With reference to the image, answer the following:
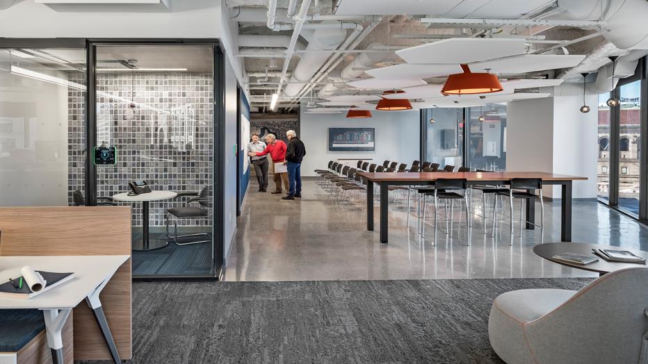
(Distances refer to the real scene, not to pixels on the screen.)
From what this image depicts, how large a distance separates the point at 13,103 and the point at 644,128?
10417 millimetres

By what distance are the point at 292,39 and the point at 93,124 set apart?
9.59 feet

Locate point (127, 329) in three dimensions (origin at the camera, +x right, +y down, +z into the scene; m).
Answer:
(-1.25, 0.94, 3.07)

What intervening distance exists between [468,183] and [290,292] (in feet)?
13.0

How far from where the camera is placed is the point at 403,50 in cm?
557

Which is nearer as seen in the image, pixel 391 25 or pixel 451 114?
pixel 391 25

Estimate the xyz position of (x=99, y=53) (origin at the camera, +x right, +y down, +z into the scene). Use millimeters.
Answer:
(-2309, -1324, 4957)

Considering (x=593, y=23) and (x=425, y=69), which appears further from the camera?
(x=425, y=69)

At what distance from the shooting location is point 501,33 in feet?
26.0

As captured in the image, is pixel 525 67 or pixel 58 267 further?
pixel 525 67

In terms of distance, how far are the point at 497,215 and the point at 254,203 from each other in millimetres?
5543

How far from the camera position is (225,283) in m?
4.84

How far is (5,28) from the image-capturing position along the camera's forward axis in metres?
4.79

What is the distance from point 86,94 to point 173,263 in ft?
6.65

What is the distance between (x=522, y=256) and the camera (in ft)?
19.8

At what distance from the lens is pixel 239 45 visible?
8594mm

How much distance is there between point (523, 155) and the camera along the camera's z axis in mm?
13539

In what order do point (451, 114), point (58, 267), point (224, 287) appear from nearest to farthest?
point (58, 267)
point (224, 287)
point (451, 114)

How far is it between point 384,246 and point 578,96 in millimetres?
8425

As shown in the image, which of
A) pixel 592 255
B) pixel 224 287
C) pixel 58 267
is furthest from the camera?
pixel 224 287

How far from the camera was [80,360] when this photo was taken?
10.0ft

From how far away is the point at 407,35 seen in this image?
265 inches

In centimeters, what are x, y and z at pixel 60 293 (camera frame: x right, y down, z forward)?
(-118, 50, 217)
